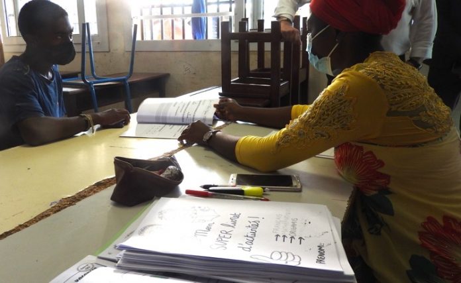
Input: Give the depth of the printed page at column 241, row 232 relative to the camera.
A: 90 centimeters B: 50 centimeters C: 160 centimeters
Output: A
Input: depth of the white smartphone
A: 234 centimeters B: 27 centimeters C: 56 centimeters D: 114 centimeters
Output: D
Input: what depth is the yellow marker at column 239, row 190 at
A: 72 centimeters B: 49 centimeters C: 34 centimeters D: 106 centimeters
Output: D
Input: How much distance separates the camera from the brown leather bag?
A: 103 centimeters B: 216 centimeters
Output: A
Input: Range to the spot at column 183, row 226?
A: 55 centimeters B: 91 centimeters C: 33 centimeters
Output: B
